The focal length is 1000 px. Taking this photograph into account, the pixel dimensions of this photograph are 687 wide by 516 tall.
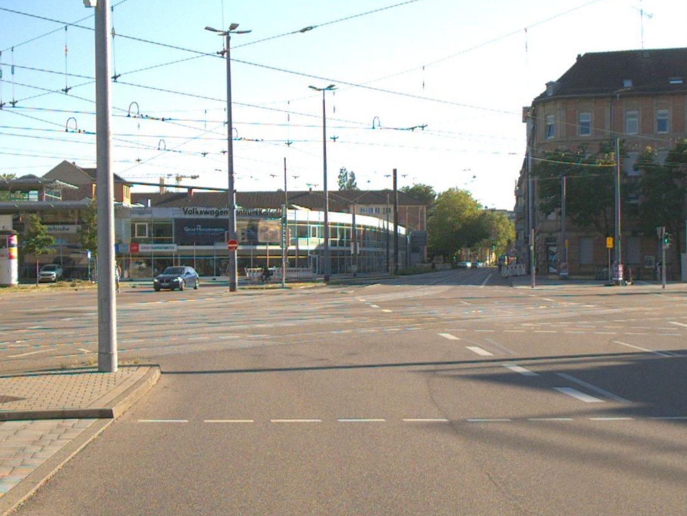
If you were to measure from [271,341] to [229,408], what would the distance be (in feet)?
29.2

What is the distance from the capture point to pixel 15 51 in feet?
82.4

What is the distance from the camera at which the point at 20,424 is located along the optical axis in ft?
31.3

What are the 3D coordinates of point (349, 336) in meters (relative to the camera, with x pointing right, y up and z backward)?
(0.12, -1.58, -21.22)

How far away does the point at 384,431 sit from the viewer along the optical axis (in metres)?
9.68

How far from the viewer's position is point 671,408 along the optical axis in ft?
38.7

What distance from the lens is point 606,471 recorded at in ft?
26.1

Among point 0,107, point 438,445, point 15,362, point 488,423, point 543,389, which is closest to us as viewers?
point 438,445

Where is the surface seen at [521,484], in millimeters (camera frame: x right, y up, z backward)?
(1307, -1589, -7471)

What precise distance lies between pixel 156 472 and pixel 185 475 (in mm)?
224

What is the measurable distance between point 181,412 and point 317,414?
1492 millimetres

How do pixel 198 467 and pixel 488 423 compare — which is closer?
pixel 198 467

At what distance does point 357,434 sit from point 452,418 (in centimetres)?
155

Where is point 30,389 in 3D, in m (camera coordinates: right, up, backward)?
(-3.66, -1.46, -11.51)

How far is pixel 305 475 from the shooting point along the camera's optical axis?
7.58 meters

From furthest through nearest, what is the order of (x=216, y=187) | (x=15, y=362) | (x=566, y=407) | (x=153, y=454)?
(x=216, y=187) > (x=15, y=362) > (x=566, y=407) > (x=153, y=454)

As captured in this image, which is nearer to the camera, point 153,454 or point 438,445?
point 153,454

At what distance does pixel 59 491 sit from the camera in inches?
266

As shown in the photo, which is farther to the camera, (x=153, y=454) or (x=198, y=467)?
(x=153, y=454)

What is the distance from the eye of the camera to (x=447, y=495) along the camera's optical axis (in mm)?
6985

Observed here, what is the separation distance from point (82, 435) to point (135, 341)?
38.0 ft

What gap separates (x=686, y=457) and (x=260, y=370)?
25.2ft

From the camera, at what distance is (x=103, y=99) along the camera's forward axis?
43.8ft
